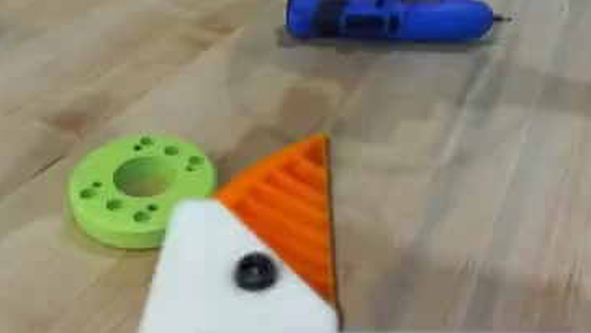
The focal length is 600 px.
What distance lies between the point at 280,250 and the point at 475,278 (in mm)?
245

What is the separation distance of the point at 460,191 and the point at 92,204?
24.4cm

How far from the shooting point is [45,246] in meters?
0.36

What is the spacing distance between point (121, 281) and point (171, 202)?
0.170 feet

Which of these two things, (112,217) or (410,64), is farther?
(410,64)

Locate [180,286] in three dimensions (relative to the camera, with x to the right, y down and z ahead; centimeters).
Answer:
(-2.5, 2.6, 13.6)

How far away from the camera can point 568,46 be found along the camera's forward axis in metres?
0.60

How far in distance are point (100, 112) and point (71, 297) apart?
6.53 inches

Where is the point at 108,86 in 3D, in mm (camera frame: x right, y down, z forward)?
(-148, -64, 480)

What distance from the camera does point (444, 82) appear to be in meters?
0.53

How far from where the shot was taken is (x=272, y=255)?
146 millimetres

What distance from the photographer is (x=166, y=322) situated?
0.419 feet

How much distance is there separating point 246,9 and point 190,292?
0.50 meters

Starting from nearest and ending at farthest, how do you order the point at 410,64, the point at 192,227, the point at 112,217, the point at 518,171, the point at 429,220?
the point at 192,227
the point at 112,217
the point at 429,220
the point at 518,171
the point at 410,64

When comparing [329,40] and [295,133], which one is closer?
[295,133]

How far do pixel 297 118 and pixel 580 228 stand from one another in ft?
0.72

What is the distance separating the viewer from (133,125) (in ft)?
1.46

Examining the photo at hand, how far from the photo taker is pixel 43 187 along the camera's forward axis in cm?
39.2

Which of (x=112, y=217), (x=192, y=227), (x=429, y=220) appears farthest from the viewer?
(x=429, y=220)

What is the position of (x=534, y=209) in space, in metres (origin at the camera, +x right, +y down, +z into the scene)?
(0.168, 0.030, 0.412)

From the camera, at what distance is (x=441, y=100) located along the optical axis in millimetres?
502

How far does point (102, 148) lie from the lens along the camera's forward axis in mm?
395

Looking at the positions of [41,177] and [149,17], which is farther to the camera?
[149,17]
